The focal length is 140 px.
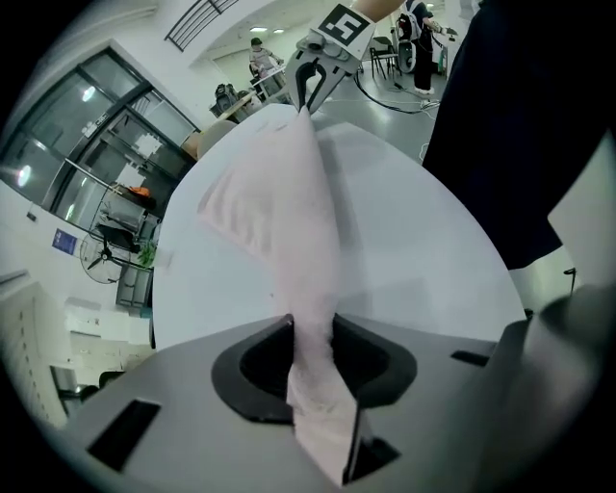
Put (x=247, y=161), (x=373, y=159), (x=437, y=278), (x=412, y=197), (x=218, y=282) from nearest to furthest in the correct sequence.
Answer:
(x=437, y=278) → (x=412, y=197) → (x=373, y=159) → (x=218, y=282) → (x=247, y=161)

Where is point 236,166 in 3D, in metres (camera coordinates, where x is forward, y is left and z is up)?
(0.307, 0.176, 0.194)

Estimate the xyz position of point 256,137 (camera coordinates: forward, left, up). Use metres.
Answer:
(0.330, 0.142, 0.296)

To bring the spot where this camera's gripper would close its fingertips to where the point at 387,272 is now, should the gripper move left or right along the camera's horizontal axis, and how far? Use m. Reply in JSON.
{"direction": "right", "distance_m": 0.067}

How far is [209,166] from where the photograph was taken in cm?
40.2

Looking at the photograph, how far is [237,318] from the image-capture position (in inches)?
6.68

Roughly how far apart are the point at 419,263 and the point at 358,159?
0.513 ft

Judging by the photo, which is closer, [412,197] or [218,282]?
[412,197]

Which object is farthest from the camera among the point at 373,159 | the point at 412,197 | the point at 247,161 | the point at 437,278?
the point at 247,161

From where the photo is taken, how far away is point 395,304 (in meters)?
0.115

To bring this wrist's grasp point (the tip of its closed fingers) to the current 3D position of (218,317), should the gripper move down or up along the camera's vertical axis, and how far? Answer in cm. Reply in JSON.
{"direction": "down", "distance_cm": 5.3}

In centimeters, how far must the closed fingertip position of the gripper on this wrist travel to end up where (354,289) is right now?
4.4

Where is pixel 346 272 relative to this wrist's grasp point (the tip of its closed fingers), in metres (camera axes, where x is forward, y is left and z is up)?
(0.031, -0.030, 0.027)

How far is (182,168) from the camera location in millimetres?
2563

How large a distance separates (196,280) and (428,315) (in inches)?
13.35

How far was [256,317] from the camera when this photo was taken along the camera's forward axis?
0.160 m

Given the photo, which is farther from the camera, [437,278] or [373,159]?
[373,159]

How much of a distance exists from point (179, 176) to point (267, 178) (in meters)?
4.022

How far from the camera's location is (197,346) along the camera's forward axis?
167 mm

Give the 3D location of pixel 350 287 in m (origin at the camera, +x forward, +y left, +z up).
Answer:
(0.135, -0.041, -0.041)

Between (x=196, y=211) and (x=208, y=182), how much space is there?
0.097 m

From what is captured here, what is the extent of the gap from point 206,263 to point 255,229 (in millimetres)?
123

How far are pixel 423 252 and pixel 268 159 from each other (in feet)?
0.954

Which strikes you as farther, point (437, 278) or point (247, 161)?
point (247, 161)

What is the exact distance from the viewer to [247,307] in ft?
0.554

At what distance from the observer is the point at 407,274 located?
0.119 metres

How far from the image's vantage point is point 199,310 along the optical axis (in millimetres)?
202
